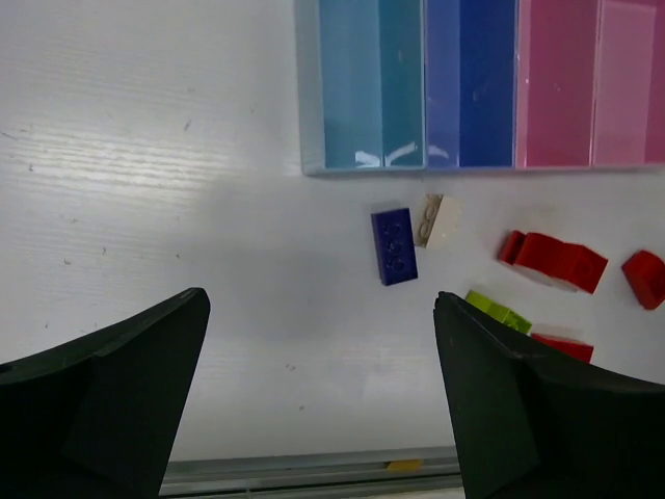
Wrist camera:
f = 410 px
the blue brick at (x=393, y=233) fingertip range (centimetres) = 21.2
